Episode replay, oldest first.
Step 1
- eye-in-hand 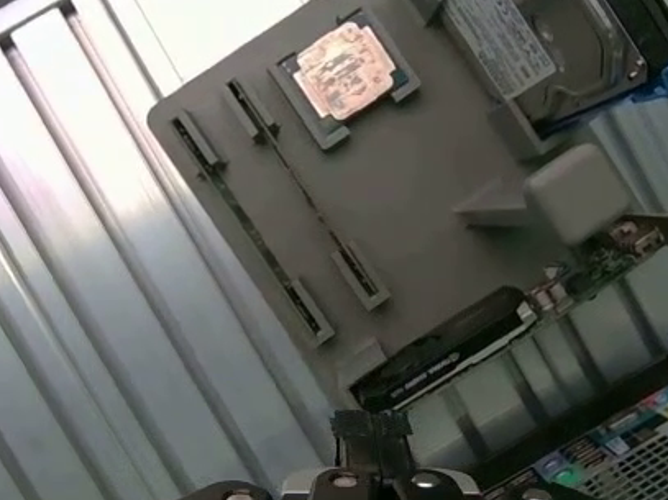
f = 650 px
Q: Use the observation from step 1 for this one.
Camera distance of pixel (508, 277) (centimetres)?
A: 36.5 cm, roughly.
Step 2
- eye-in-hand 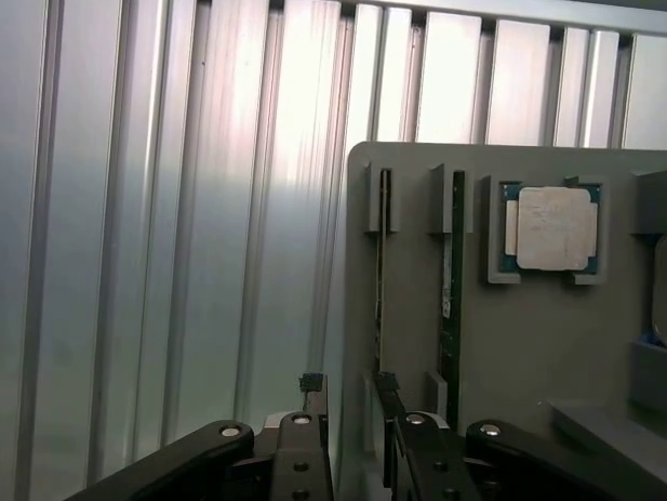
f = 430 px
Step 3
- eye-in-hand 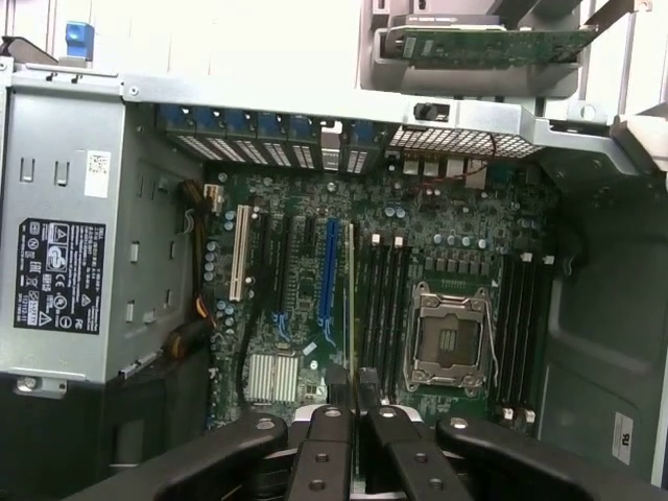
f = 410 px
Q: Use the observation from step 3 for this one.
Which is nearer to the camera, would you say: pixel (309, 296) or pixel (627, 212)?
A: It's pixel (627, 212).
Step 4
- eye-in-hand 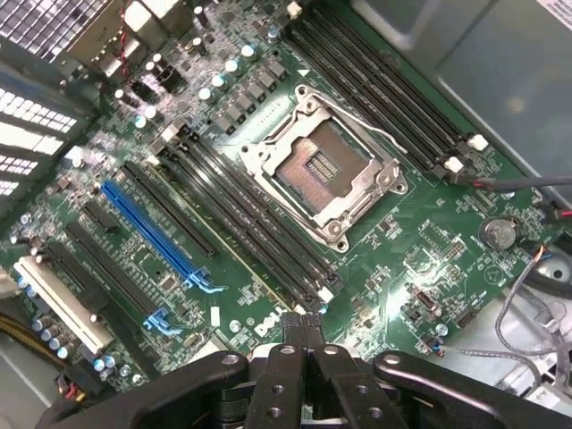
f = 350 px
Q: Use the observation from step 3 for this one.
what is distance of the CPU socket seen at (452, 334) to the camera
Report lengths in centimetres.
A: Maybe 38.0 cm.
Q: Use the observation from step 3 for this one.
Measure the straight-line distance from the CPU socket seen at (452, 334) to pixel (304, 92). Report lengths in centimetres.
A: roughly 25.7 cm
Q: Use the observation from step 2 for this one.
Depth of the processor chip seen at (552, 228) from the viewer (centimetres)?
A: Maybe 22.2 cm.
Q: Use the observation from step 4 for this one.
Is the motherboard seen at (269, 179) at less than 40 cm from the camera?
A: yes
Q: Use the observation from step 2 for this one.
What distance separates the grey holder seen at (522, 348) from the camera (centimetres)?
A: I'd estimate 23.5 cm.
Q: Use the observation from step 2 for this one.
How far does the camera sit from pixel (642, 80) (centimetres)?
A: Somewhere near 24.6 cm.
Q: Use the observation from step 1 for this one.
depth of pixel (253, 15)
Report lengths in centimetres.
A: About 36.4 cm.
